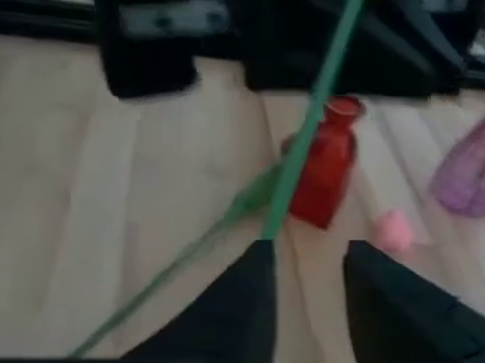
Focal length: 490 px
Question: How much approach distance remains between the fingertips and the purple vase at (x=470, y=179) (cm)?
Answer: 34.3 cm.

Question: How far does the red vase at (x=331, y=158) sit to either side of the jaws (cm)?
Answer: 4.0 cm right.

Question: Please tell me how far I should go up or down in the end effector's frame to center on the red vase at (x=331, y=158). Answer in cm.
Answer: 7.0 cm down.

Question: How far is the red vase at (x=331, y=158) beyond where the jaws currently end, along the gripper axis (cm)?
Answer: 28.2 cm.

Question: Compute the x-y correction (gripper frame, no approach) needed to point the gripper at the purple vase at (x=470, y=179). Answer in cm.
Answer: 18.5 cm right, 11.2 cm down.

